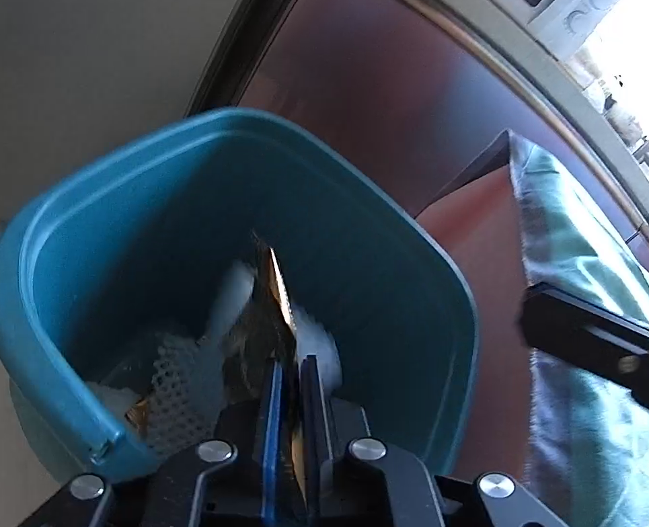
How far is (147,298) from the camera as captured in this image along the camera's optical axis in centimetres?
25.3

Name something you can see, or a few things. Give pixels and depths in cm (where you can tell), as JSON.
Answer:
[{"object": "teal trash bin", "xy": [17, 300], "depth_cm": 9.2}, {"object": "crumpled gold wrapper", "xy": [277, 293]}, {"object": "white foam net", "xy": [179, 375]}]

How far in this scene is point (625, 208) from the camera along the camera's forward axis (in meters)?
0.590

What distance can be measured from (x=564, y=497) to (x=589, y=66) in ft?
3.010

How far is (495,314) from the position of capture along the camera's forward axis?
0.233 meters

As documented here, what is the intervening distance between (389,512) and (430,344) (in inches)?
6.99

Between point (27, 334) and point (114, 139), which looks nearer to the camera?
point (27, 334)

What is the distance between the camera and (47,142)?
515mm

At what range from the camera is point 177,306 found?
10.70 inches

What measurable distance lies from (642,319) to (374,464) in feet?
1.005

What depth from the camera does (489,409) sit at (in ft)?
0.590

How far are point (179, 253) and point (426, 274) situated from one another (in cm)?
14.8

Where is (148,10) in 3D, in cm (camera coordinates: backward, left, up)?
(-37.6, 19.4, 29.0)

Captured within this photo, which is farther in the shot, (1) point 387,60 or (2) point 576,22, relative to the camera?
(2) point 576,22

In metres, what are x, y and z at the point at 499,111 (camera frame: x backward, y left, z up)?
(-0.519, -0.249, 0.212)

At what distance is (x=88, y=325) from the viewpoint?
8.10 inches

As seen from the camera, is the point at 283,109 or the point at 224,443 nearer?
the point at 224,443

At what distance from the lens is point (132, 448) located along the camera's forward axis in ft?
0.292
